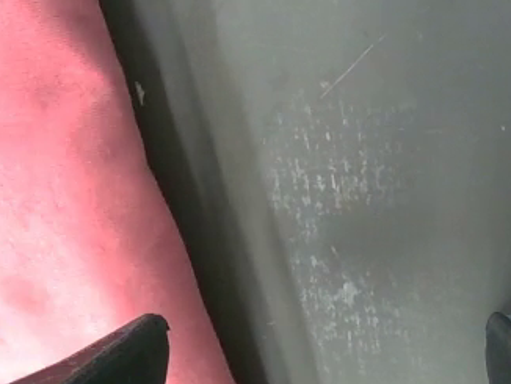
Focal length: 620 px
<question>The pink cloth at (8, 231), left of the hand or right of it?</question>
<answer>From what I can see, left.</answer>
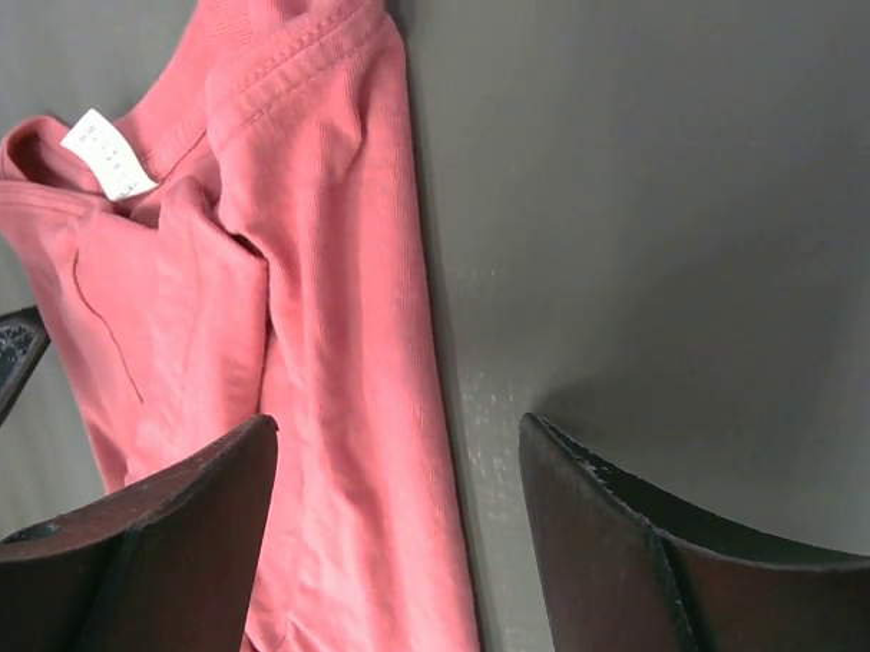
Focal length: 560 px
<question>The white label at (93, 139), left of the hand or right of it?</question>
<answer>From what I can see, left.</answer>
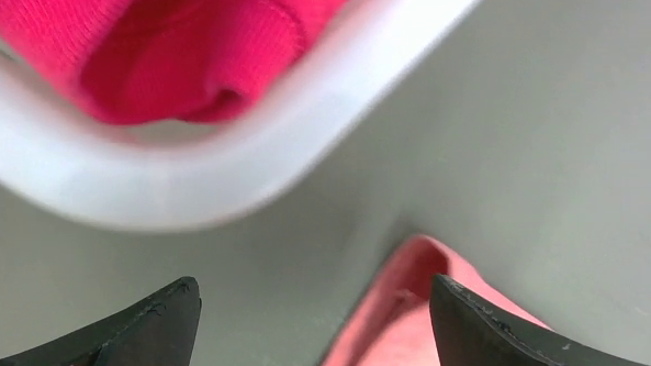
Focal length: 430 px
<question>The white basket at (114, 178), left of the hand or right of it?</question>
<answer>From what I can see, left.</answer>
